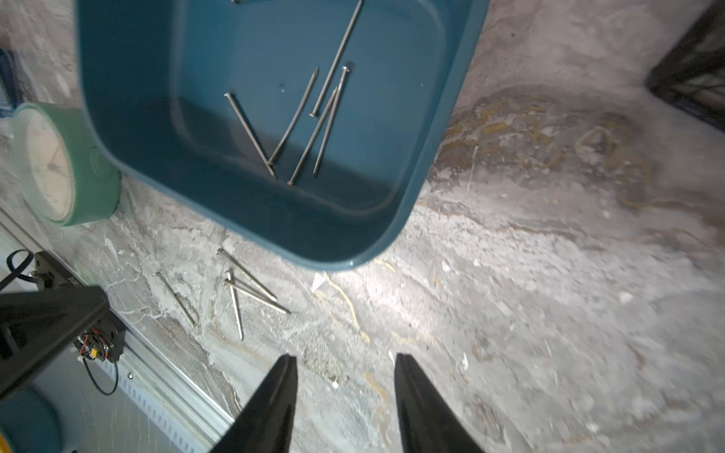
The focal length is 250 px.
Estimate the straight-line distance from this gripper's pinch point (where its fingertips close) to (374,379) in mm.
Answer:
144

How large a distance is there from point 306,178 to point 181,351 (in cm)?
28.1

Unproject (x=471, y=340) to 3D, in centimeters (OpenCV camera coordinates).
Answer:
(8.5, 7.7, 18.0)

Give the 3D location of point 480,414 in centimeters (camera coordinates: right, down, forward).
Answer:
(9.6, 13.2, 18.9)

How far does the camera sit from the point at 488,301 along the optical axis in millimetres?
171

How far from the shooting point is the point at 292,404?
0.291ft

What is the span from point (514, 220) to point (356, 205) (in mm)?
101

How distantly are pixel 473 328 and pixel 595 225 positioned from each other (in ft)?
0.303

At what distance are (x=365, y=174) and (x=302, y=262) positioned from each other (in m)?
0.078

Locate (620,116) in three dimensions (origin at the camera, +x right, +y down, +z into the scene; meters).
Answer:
(0.137, -0.051, 0.129)

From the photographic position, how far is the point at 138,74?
0.663 ft

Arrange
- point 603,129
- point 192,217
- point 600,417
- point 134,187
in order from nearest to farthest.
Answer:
point 603,129, point 600,417, point 192,217, point 134,187

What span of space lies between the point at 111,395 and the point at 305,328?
0.426m

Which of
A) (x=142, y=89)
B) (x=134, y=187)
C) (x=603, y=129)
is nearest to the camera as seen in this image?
(x=603, y=129)

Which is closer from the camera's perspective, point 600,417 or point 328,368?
point 600,417

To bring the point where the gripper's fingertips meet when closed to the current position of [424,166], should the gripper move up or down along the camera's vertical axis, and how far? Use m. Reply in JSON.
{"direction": "up", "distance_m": 0.074}

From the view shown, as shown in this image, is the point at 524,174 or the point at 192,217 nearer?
the point at 524,174

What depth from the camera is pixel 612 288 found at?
144mm

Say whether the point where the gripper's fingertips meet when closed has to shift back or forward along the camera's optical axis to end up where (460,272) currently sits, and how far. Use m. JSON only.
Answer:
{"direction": "forward", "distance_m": 0.078}

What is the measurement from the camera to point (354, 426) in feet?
0.778

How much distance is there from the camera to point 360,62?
0.166m

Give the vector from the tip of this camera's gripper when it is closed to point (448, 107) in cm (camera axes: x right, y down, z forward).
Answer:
(3.8, -9.4, 0.5)

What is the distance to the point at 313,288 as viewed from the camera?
22.2cm

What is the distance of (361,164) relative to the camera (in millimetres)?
180

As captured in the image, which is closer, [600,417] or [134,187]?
[600,417]

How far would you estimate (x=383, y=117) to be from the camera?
168 millimetres

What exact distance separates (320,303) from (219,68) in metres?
0.202
